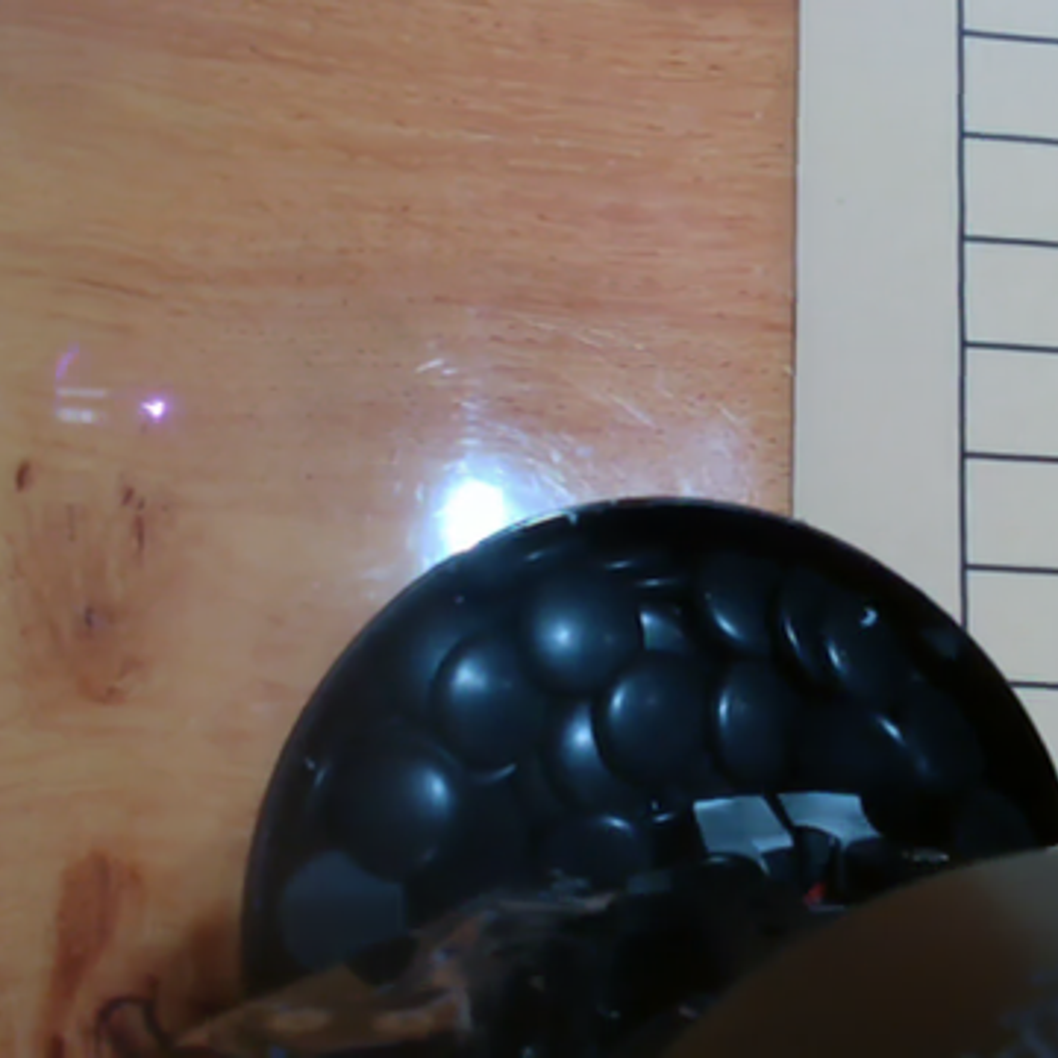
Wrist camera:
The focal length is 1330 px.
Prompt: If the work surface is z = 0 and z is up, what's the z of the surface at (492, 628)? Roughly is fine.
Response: roughly 4 centimeters

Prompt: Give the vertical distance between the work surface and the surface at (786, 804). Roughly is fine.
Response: roughly 4 centimeters

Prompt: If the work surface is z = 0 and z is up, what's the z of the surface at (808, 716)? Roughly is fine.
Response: roughly 4 centimeters

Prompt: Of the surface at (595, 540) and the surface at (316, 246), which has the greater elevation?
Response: the surface at (595, 540)

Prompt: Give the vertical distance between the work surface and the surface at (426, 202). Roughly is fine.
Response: roughly 0 centimeters

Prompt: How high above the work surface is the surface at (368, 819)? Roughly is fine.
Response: roughly 4 centimeters

